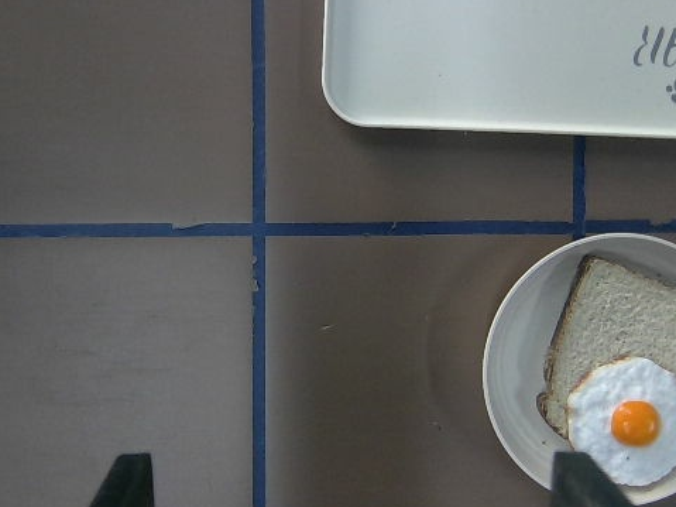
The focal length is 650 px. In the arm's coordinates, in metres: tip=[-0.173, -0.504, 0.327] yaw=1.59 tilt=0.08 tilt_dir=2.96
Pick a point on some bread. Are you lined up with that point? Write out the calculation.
Bread: at (620, 314)
Going straight down, the gripper lands at: (306, 299)
Offset right in the picture ≈ 0.226 m
Offset up in the picture ≈ -0.012 m
Picture right, in the arm's axes = (cos(yaw), sin(yaw)) = (cos(1.59), sin(1.59)) = (-0.019, 1.000)
Picture up, in the arm's axes = (-sin(yaw), cos(yaw)) = (-1.000, -0.019)
Move = offset right · picture right + offset up · picture up = 0.226 · (-0.019, 1.000) + (-0.012) · (-1.000, -0.019) = (0.008, 0.226) m
Goal = tip + move = (-0.173, -0.504) + (0.008, 0.226) = (-0.165, -0.278) m
Length of the move = √(0.008² + 0.226²) = 0.226 m
Lined up (within 0.02 m)? 0.226 ≥ 0.02, so no
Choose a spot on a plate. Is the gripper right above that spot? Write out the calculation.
Plate: at (528, 314)
Going straight down, the gripper lands at: (306, 299)
Offset right in the picture ≈ 0.165 m
Offset up in the picture ≈ -0.013 m
Picture right, in the arm's axes = (cos(yaw), sin(yaw)) = (cos(1.59), sin(1.59)) = (-0.019, 1.000)
Picture up, in the arm's axes = (-sin(yaw), cos(yaw)) = (-1.000, -0.019)
Move = offset right · picture right + offset up · picture up = 0.165 · (-0.019, 1.000) + (-0.013) · (-1.000, -0.019) = (0.010, 0.165) m
Goal = tip + move = (-0.173, -0.504) + (0.010, 0.165) = (-0.163, -0.339) m
Length of the move = √(0.010² + 0.165²) = 0.165 m
Lined up (within 0.02 m)? 0.165 ≥ 0.02, so no
